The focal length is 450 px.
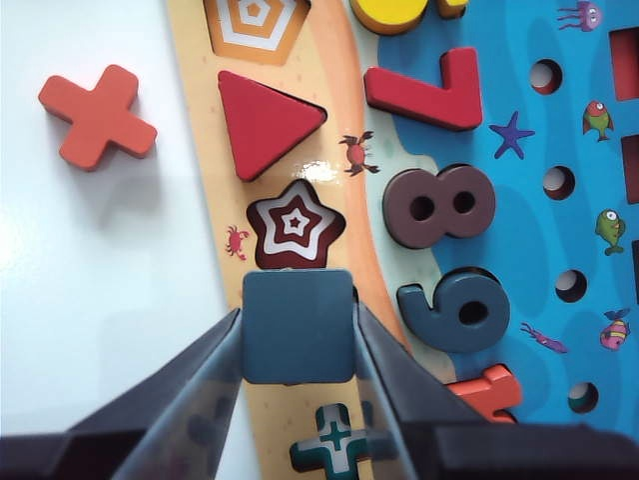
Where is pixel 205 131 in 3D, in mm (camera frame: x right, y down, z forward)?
(-41, -37, 157)

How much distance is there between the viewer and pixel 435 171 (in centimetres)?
16.4

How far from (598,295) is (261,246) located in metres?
0.129

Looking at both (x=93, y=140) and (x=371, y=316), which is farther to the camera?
(x=93, y=140)

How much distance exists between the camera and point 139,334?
0.523ft

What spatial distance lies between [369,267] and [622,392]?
0.112 m

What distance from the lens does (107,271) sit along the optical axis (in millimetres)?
157

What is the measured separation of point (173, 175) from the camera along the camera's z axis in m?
0.162

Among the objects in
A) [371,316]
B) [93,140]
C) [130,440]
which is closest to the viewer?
[130,440]

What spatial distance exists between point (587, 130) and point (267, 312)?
137mm

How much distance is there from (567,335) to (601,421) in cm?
3.8

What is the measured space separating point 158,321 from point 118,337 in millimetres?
14

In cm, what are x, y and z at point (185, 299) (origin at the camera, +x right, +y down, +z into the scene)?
(-5.0, 2.2, 16.1)

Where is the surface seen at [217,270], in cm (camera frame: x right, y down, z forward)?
(-3.9, 1.1, 16.2)

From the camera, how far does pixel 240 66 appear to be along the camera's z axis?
0.515 ft

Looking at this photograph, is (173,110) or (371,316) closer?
(371,316)

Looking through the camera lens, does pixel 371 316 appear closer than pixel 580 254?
Yes

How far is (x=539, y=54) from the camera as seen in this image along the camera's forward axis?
6.51 inches

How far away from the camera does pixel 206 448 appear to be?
0.087 meters

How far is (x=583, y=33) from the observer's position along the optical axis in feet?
0.545

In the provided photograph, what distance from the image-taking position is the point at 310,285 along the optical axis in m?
0.115

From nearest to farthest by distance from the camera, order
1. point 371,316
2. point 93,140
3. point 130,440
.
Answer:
point 130,440 → point 371,316 → point 93,140
